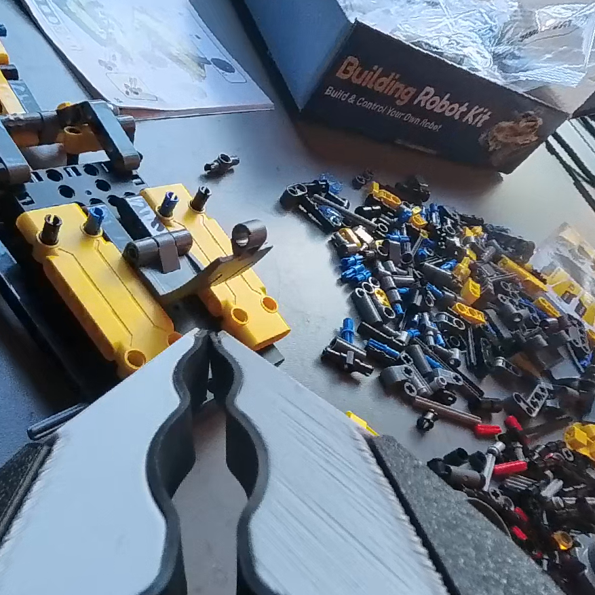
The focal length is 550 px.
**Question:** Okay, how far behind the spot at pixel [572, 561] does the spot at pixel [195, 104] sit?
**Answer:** The gap is 3.6 in.

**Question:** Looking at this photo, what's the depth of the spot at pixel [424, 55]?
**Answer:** Roughly 14.6 in from the viewpoint.

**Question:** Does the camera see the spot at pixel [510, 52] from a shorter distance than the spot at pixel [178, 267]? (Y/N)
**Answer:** N

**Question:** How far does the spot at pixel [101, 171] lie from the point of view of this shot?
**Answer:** The camera is 8.4 in from the spot at pixel [101, 171].

